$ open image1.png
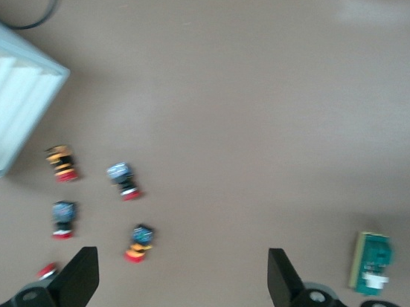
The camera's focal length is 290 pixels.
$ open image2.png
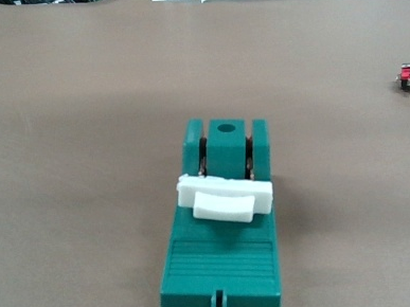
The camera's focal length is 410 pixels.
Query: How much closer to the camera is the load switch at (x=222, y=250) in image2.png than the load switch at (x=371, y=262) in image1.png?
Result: 15.4 inches
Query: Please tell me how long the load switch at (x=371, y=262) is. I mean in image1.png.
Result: 4.9 inches
